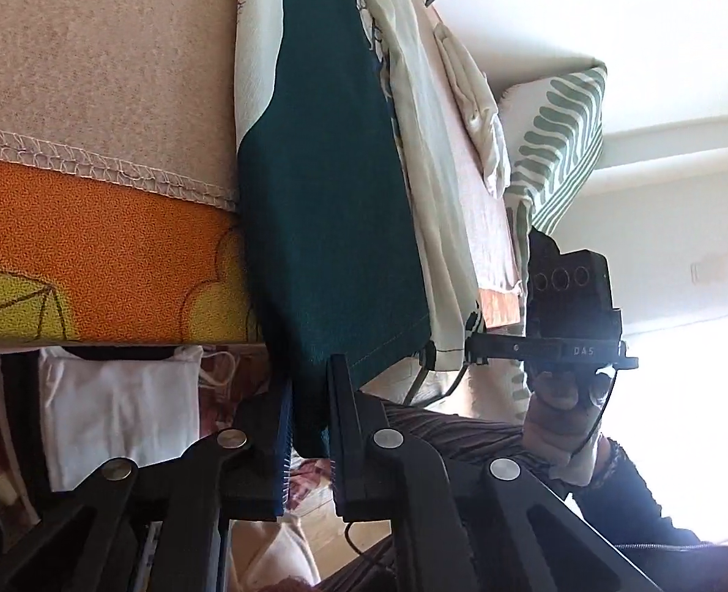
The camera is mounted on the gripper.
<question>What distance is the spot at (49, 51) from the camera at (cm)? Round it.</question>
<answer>5</answer>
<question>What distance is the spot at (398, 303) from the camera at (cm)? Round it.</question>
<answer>16</answer>
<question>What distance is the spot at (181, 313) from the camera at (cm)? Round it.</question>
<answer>9</answer>
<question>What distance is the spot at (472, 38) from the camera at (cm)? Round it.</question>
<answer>71</answer>
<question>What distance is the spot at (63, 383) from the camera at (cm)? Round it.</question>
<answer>29</answer>
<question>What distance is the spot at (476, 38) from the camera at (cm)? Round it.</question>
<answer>71</answer>
